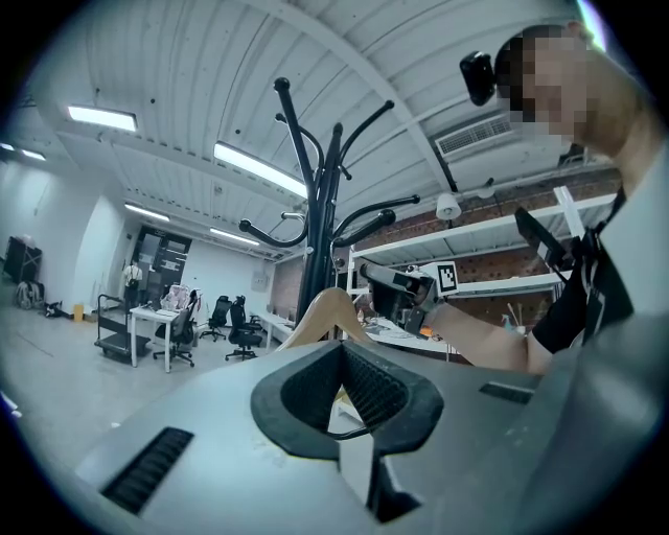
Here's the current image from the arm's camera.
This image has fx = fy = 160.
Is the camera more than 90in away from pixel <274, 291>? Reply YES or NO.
YES.
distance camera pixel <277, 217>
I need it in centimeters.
About 313.1cm.
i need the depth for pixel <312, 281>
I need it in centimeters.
About 23.2cm.
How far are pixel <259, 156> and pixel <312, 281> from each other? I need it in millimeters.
About 2175mm.
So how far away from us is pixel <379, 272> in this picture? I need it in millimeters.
About 270mm.
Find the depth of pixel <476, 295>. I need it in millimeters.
About 1250mm.
